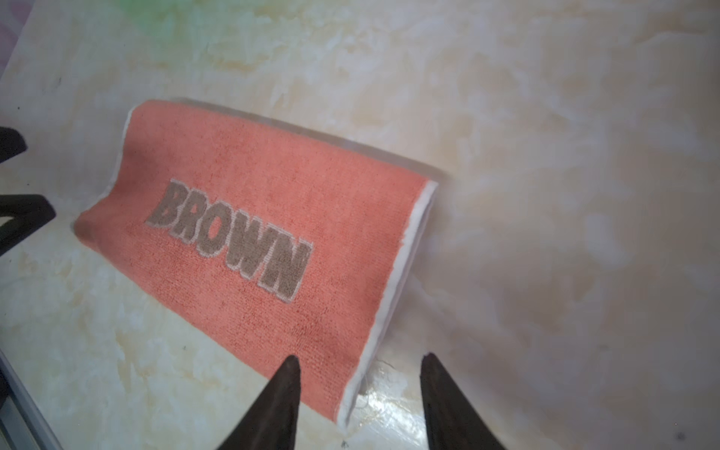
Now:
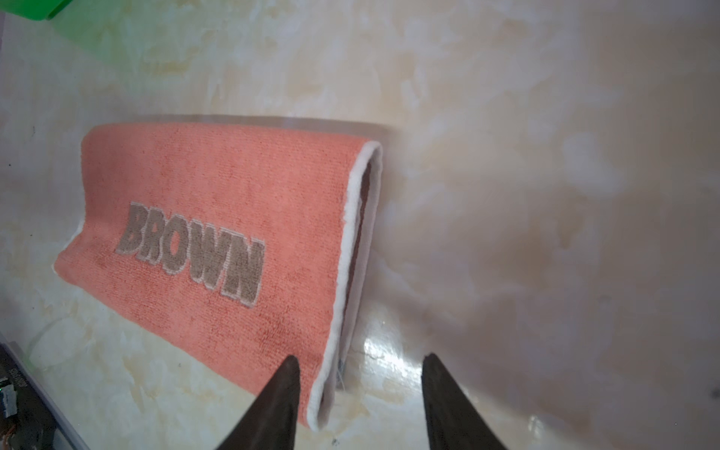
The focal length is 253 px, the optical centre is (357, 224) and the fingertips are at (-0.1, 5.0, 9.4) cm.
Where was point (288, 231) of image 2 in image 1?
[342, 241]
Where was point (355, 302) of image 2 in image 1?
[390, 315]
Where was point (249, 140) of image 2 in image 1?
[319, 153]
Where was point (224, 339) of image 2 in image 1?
[256, 328]
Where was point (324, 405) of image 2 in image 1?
[352, 404]
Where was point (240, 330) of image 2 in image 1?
[275, 322]
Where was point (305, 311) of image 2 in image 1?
[343, 315]
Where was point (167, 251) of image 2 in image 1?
[205, 234]
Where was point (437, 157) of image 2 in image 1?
[481, 206]
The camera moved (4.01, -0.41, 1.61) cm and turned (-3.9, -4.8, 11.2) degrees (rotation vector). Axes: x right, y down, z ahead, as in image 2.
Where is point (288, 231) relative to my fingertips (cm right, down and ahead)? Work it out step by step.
Match in image 1: (342, 241)
Lens distortion: small
Without the rotation = (342, 241) rotated by (3.9, 4.8, -11.2) degrees = (365, 224)
Shift in x = 365 - 288 = 77 px
Pixels from centre = 365 - 357 = 8 px
Depth = (focal length * move right - pixels from centre * move ahead) / shift = (253 * 4.01 - 8 * 1.61) / 77 = (1014.53 - 12.88) / 77 = 1001.65 / 77 = 13.0 cm
Right of the camera = (x - centre x) * depth / focal length = (288 - 357) * 13.0 / 253 = -3.5 cm
Down from the camera = (y - centre y) * depth / focal length = (231 - 224) * 13.0 / 253 = 0.4 cm
Offset = (right, down, depth) - fingertips = (-3.5, 0.4, 13.0) - (-0.1, 5.0, 9.4) = (-3.4, -4.6, 3.6) cm
Between the fingers? no
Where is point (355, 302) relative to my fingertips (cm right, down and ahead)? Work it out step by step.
Match in image 1: (390, 315)
Lens distortion: small
Without the rotation = (390, 315) rotated by (3.9, 4.8, -11.2) degrees = (426, 287)
Shift in x = 426 - 355 = 71 px
Pixels from centre = 426 - 357 = 69 px
Depth = (focal length * move right - pixels from centre * move ahead) / shift = (253 * 4.01 - 69 * 1.61) / 71 = (1014.53 - 111.09) / 71 = 903.44 / 71 = 12.7 cm
Right of the camera: about -0.1 cm
Down from the camera: about 3.7 cm
Offset = (right, down, depth) - fingertips = (-0.1, 3.7, 12.7) - (-0.1, 5.0, 9.4) = (0.0, -1.3, 3.3) cm
Between the fingers? no
